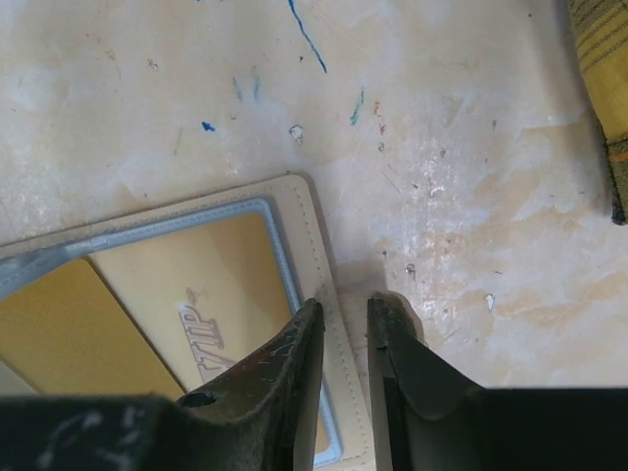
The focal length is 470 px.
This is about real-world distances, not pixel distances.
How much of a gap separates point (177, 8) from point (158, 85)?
0.071 feet

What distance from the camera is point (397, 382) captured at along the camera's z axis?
0.084 m

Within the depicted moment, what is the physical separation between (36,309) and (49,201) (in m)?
0.034

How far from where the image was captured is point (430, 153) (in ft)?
0.471

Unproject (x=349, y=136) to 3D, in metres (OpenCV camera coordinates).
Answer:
(0.011, -0.030, 0.142)

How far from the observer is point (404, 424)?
75 millimetres

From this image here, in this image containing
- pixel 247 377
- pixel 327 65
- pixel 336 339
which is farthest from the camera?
pixel 336 339

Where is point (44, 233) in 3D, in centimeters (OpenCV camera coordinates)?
(-8.1, -0.1, 14.9)

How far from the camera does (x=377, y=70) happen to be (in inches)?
5.42

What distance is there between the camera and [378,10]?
134 millimetres

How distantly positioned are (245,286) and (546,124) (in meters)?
0.108

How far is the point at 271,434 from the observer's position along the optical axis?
0.227 feet

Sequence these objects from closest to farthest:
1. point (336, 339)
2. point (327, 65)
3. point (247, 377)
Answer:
1. point (247, 377)
2. point (327, 65)
3. point (336, 339)

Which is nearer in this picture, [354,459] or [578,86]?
[578,86]

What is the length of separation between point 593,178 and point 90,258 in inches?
6.33

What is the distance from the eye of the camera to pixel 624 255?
0.152 m

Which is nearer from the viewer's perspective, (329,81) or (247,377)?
(247,377)

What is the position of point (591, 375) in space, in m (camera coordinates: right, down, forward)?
(0.103, 0.052, 0.163)

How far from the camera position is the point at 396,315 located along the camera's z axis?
12.3 cm

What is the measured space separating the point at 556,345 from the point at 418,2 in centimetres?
12.4

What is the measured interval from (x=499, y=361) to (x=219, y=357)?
0.318 feet

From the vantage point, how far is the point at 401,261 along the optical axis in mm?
152
